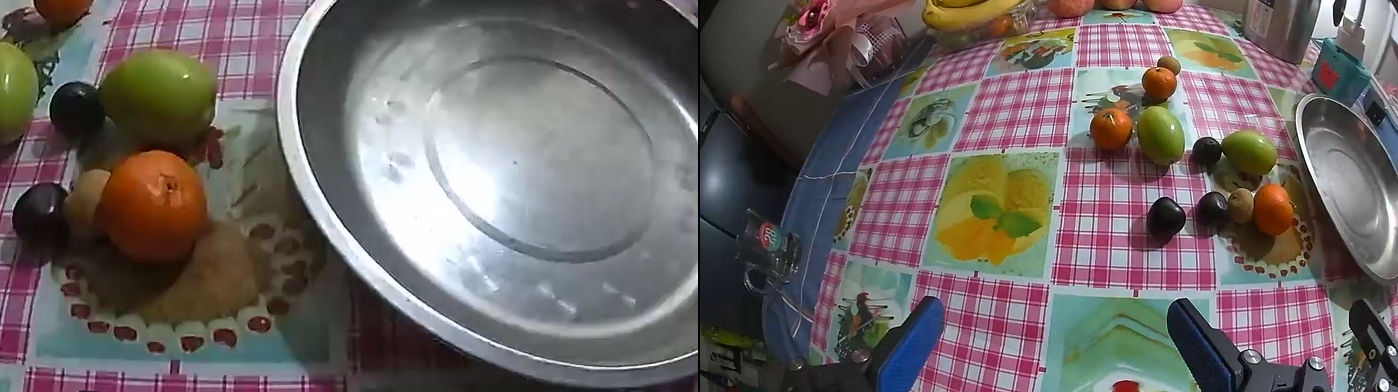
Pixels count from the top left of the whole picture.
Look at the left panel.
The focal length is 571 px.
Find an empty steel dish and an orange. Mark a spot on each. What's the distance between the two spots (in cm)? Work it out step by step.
Empty steel dish: pixel (534, 152), depth ≈ 24.3 cm
Orange: pixel (155, 205), depth ≈ 18.6 cm
Gap in the image plane ≈ 15.0 cm
Depth gap = 24.3 - 18.6 = 5.7 cm
Total distance = √(gap in the image plane² + depth gap²) = √(15.0² + 5.7²) = 16.0 cm
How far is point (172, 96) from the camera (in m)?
0.211
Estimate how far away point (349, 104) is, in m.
0.240
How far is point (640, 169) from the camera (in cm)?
24.1
